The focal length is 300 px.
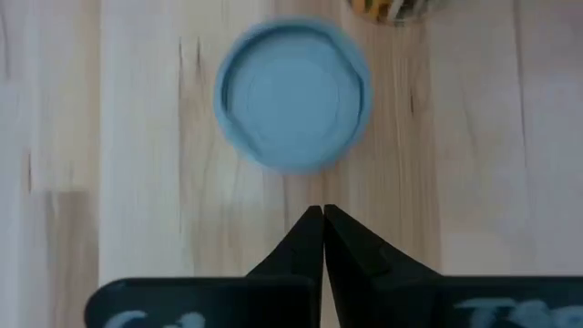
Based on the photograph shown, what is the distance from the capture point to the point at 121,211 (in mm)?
153

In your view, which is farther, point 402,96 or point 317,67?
point 402,96

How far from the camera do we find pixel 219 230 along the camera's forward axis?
150mm

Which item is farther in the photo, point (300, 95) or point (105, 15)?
point (105, 15)

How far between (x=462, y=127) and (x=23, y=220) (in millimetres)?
234

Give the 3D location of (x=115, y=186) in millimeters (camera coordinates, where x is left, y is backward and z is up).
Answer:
(94, -154, -10)

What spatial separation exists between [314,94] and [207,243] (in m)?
0.091

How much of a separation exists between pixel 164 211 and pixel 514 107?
0.185 m

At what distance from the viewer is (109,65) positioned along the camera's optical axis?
0.159 metres

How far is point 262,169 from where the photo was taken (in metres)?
0.151

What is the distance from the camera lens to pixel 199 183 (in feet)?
0.499

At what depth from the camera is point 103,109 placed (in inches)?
6.20

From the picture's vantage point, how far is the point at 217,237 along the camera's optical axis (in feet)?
0.492

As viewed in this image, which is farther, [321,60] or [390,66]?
[390,66]

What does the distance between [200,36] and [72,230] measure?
0.405 feet

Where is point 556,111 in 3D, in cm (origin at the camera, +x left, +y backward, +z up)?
(-13.0, -14.5, 2.8)

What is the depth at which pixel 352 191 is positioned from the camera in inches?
5.82

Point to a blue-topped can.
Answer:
[291, 94]
